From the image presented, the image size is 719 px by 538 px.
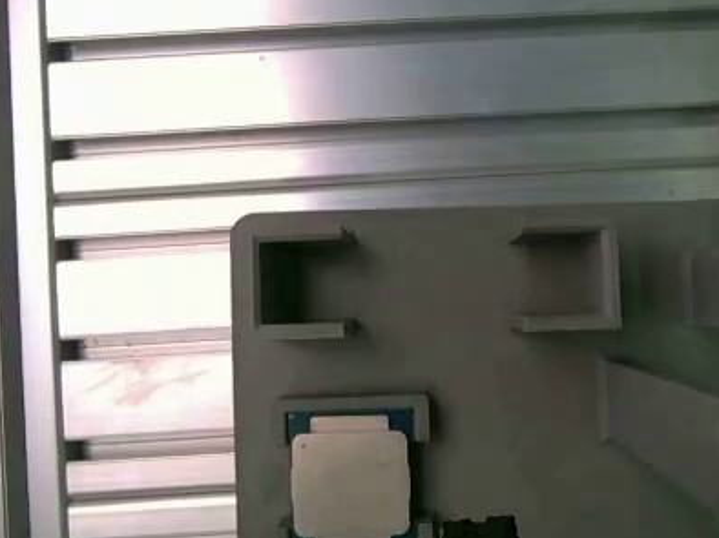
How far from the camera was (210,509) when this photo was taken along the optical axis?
0.29 metres

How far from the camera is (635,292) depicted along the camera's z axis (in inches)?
10.85

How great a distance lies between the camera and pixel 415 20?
291 mm

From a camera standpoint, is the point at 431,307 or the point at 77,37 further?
the point at 77,37

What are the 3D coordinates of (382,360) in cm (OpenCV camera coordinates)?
(0.9, 3.5, 28.2)

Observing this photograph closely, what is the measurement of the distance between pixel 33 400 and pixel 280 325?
0.12 m

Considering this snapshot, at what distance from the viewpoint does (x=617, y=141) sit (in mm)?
283

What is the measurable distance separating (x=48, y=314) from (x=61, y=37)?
0.11m

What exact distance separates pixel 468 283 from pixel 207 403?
0.372 ft

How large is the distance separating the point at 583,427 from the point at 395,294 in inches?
3.54

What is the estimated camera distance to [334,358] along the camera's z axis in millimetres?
283

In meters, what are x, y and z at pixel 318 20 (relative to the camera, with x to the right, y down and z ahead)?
(-0.016, -0.100, 0.294)

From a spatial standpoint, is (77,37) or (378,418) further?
(77,37)

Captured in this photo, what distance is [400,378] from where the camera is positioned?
0.28 m

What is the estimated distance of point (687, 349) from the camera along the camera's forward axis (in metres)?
0.27

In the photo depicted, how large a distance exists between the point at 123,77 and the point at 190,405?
13.4cm

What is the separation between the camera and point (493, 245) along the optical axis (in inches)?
10.99

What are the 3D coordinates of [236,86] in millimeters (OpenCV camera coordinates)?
(-49, -73, 296)

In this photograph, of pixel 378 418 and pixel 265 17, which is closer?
pixel 378 418

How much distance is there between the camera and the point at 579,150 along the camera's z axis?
0.28 meters

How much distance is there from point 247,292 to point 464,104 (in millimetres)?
114
